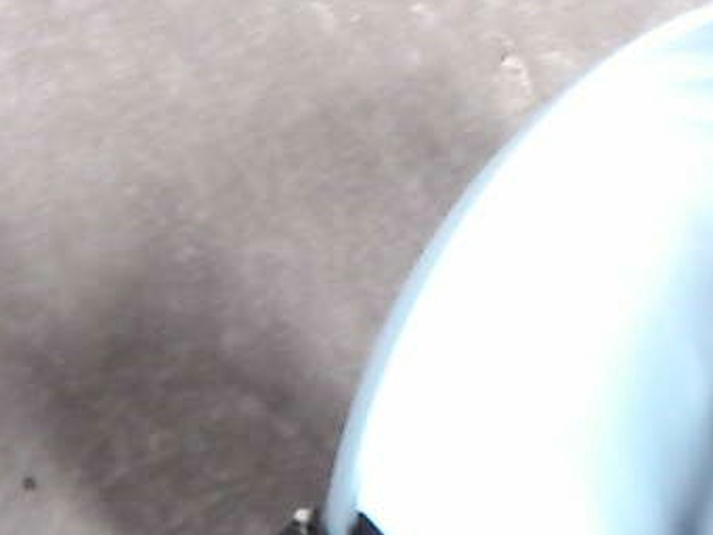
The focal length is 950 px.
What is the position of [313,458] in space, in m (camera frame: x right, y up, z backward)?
(-0.013, -0.056, -0.274)

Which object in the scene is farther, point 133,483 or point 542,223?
point 133,483

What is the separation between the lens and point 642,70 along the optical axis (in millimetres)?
164

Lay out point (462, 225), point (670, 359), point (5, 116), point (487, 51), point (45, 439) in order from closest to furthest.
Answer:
1. point (462, 225)
2. point (670, 359)
3. point (45, 439)
4. point (5, 116)
5. point (487, 51)

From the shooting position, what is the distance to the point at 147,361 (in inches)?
10.48

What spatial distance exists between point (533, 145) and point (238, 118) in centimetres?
17.0

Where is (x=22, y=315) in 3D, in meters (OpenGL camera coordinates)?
(-0.091, -0.013, -0.258)

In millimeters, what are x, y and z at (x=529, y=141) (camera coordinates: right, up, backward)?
(28, 20, -155)

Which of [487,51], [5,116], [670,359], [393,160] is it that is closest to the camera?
[670,359]

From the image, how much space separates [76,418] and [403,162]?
14.1 centimetres

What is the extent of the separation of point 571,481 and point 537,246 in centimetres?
4.3

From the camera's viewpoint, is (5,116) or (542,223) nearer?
(542,223)

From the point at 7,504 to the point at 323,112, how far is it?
0.16 meters

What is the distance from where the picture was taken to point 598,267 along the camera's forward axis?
0.17 metres

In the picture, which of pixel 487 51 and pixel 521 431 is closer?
pixel 521 431

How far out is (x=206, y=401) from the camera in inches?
10.57

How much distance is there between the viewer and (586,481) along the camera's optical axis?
17.0 centimetres

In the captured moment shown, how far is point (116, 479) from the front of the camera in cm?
25.1

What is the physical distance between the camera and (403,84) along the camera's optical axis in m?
0.34

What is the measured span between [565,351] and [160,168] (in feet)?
0.54

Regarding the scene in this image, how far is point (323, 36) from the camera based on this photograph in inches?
13.25

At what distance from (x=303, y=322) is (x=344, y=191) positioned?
5.0cm

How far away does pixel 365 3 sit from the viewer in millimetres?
349
